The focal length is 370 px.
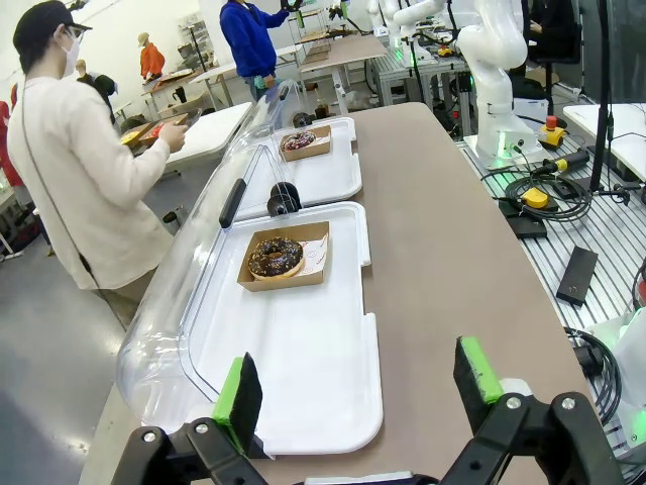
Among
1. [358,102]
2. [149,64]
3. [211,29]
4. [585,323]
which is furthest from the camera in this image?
[149,64]

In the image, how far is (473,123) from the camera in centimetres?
251.0

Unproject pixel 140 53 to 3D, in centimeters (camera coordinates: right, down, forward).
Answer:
(-231.1, -247.7, 379.3)

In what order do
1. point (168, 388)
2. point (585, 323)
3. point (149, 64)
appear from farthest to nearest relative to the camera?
point (149, 64) > point (585, 323) > point (168, 388)

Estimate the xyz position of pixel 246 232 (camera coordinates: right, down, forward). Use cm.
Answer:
(-14.5, -2.9, 69.3)

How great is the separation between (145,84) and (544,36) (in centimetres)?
438.4

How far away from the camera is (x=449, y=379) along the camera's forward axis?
15.35 inches

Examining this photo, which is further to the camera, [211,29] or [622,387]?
[211,29]

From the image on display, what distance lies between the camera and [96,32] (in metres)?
3.464

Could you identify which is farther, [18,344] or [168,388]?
[18,344]

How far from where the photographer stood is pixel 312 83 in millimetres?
4832

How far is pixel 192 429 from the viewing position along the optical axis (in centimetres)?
9.0

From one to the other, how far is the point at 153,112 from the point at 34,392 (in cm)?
376.0

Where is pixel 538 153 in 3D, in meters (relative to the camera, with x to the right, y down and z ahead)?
(0.653, -0.287, 0.948)

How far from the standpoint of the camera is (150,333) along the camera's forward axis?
0.312 m

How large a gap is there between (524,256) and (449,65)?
6.833 ft

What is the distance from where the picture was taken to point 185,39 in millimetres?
3844

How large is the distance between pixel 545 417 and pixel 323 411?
0.347 meters

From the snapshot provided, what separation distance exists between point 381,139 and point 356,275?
20.36 inches

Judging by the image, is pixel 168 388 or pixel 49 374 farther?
pixel 49 374

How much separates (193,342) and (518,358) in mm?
451

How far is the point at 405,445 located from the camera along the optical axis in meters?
0.343

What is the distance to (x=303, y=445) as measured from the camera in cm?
34.5
